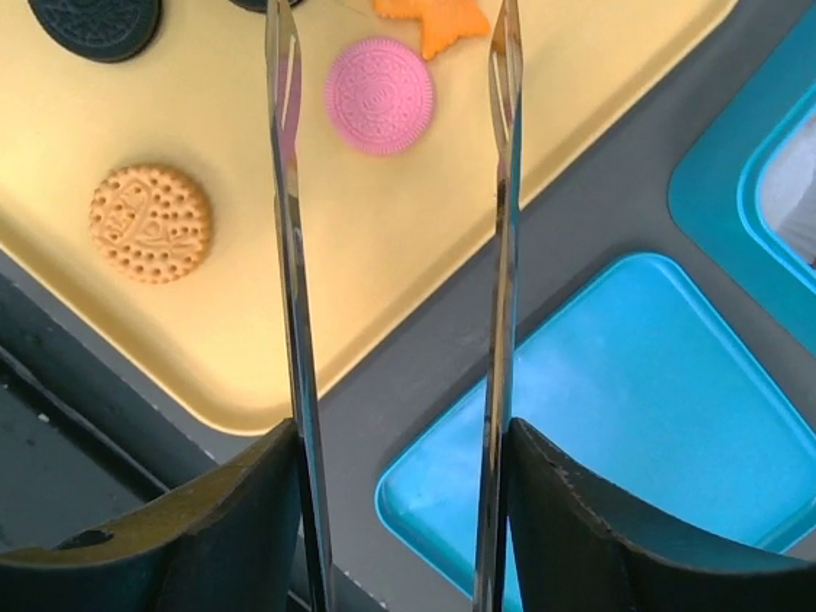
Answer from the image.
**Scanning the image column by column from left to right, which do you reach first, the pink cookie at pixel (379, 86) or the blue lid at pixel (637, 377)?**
the pink cookie

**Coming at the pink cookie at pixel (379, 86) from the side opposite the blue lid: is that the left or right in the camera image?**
left

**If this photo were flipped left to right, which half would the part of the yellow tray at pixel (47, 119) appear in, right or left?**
right

